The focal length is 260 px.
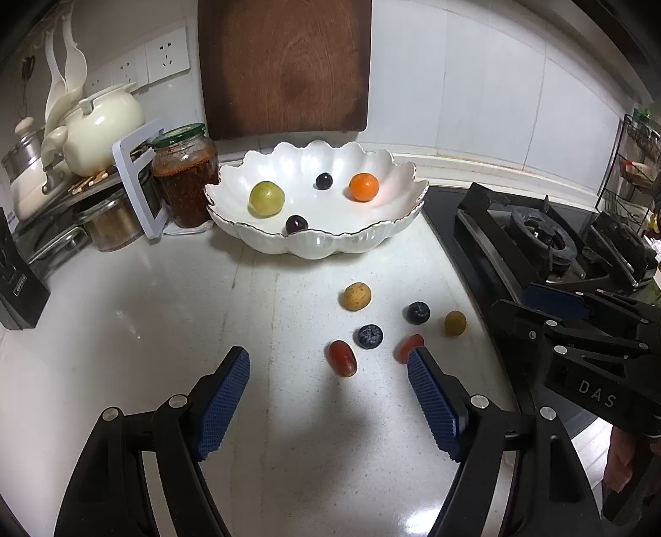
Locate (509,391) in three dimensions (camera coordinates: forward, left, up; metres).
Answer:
(0.174, -0.163, -0.109)

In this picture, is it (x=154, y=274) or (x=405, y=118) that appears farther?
(x=405, y=118)

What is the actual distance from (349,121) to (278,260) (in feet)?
0.86

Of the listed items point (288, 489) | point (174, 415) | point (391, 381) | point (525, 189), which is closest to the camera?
point (174, 415)

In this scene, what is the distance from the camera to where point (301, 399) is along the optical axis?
0.18m

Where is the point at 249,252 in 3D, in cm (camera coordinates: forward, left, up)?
(31.0, 10.0, 2.0)

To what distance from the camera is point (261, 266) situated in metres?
0.29

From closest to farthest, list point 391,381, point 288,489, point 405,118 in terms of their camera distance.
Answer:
point 288,489 → point 391,381 → point 405,118

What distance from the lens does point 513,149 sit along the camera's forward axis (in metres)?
0.43

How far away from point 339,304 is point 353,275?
0.04m

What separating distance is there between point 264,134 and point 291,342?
34.2 cm

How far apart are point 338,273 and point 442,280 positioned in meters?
0.12

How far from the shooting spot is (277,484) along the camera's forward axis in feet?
0.43

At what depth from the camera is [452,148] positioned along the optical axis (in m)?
0.45

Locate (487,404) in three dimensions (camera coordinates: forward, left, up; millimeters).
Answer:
(67, -54, -45)

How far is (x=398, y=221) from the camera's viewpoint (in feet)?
0.82

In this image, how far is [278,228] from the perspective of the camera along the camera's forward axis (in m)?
0.33

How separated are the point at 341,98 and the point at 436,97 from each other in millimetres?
185

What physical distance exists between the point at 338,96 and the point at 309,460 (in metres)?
0.46

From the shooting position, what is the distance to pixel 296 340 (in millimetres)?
223

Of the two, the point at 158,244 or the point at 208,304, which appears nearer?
the point at 208,304

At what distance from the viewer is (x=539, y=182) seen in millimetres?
472
